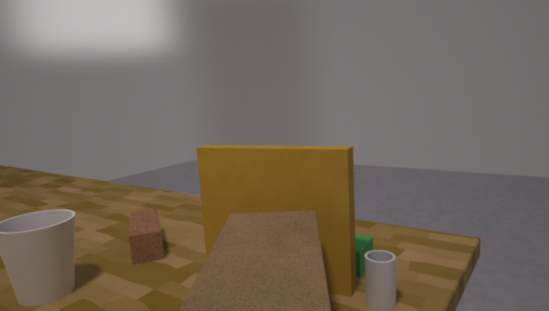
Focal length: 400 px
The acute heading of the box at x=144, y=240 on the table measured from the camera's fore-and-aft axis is 19°.
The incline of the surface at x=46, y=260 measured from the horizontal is 82°.
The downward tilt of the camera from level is 9°.
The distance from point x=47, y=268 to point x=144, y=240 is 12.8 cm.
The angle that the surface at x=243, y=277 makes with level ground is 0°.
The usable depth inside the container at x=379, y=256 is 4.6 cm.
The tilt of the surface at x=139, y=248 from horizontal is 90°.
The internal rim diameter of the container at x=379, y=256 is 2.6 cm.
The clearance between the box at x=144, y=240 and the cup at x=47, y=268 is 6.9 cm.
